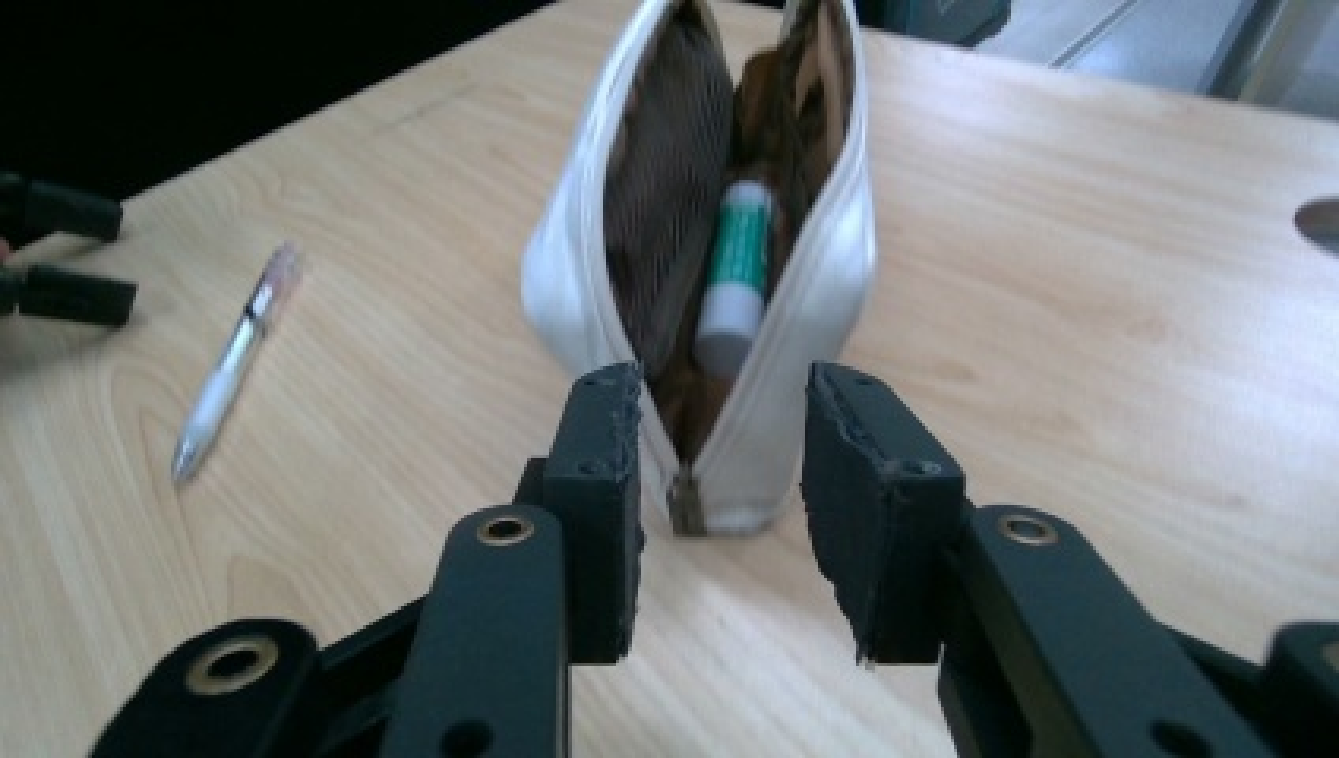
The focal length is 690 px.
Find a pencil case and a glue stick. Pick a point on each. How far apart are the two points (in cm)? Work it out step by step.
Pencil case: at (686, 134), depth ≈ 25.7 cm
Glue stick: at (737, 276), depth ≈ 26.3 cm
Offset in the image plane ≈ 5.6 cm
Depth offset = 26.3 - 25.7 = 0.6 cm
Straight-line distance = √(offset in the image plane² + depth offset²) = √(5.6² + 0.6²) = 5.6 cm
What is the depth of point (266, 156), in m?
0.449
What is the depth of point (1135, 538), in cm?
19.9
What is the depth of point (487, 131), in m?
0.432
